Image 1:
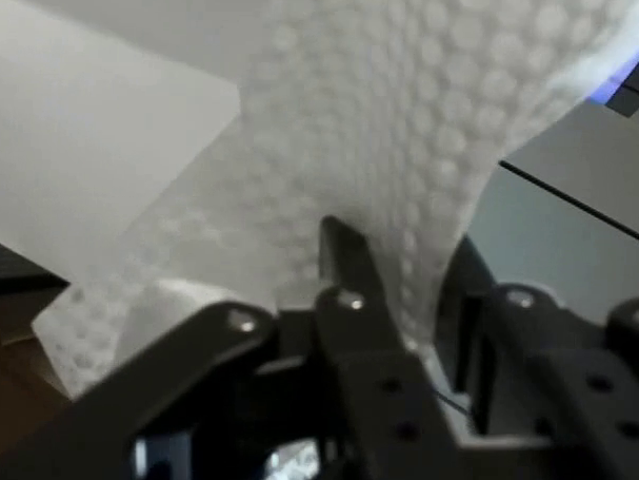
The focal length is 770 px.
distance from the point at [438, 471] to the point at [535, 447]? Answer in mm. 22
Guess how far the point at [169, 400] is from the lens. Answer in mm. 101
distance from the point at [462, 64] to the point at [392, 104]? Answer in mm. 17
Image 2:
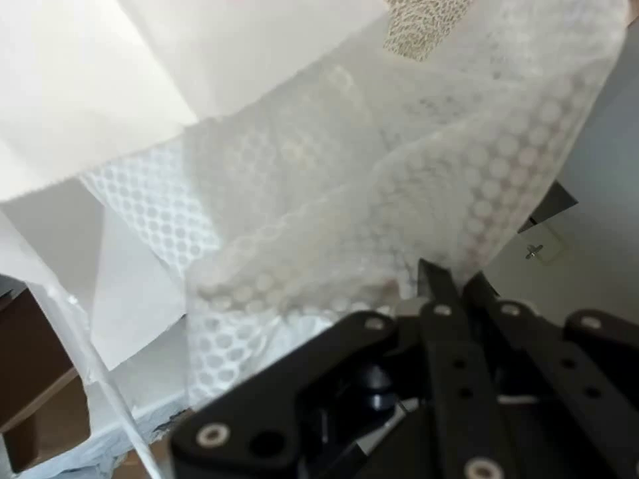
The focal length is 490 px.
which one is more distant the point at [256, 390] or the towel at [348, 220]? towel at [348, 220]
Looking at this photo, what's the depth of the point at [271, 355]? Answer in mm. 172
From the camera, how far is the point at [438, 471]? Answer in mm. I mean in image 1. 83
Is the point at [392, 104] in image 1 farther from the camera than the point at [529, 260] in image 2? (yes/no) no
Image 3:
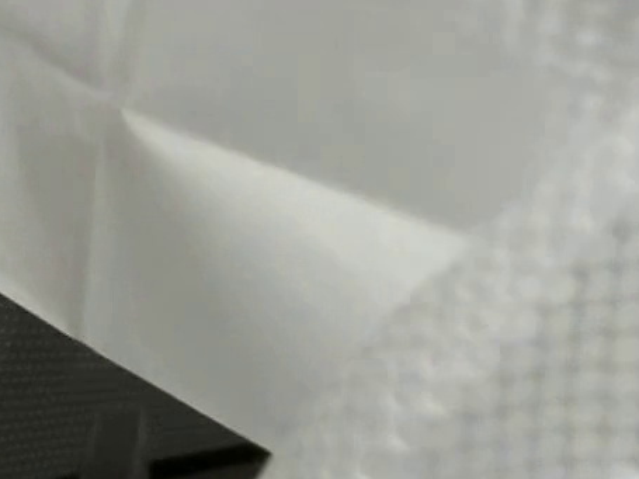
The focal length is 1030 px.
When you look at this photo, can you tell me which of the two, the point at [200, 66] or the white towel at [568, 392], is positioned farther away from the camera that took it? point at [200, 66]
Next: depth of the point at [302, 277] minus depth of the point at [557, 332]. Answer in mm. 67
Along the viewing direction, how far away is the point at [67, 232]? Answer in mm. 267
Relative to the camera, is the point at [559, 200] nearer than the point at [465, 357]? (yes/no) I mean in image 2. no
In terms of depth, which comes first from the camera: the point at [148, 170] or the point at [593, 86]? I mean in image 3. point at [593, 86]
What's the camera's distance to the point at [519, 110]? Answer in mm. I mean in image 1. 135
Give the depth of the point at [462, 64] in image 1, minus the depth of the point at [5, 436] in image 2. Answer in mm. -1782
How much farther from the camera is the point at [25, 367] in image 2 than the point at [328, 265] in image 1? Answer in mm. 1631
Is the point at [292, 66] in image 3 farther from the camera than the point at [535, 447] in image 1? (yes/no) yes
